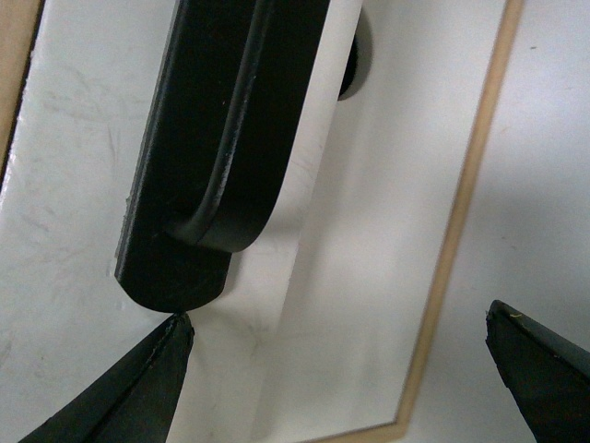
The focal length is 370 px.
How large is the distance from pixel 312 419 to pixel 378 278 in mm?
70

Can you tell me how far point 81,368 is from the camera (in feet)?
0.312

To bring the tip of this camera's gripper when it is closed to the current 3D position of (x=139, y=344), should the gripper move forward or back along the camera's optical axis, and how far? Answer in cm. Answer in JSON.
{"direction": "back", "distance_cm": 2.0}

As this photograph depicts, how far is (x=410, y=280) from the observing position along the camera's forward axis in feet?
0.615

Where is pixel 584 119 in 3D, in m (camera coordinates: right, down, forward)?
(0.134, -0.050, 0.169)

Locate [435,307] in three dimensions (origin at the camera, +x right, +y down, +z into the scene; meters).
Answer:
(0.078, 0.045, 0.203)

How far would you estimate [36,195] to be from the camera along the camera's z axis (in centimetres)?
8.5

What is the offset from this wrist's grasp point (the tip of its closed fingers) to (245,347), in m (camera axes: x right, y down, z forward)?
(-0.025, 0.018, 0.018)

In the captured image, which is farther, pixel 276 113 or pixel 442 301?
pixel 442 301

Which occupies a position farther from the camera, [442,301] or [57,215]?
[442,301]

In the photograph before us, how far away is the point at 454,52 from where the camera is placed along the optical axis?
0.178m

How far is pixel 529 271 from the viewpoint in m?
0.175

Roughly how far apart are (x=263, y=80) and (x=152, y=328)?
0.073 meters

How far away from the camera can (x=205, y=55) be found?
3.39 inches

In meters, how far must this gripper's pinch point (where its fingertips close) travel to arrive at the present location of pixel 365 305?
0.076

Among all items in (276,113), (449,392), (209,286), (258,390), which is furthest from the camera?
(449,392)

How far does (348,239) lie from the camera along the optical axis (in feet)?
0.520

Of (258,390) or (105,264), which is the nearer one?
(105,264)

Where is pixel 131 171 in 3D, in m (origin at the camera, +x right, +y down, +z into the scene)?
(-0.042, -0.014, 0.095)

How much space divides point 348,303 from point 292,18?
122mm

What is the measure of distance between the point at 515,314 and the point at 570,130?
5.09 inches

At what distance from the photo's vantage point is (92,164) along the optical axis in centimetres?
9.0

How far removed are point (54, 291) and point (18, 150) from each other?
3.4 cm

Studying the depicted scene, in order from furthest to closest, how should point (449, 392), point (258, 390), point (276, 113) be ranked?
point (449, 392), point (258, 390), point (276, 113)

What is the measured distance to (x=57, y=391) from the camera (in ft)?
0.305

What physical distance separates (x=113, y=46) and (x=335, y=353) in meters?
0.141

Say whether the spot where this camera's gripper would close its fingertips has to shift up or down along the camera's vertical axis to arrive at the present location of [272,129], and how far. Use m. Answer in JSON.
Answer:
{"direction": "up", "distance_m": 0.041}
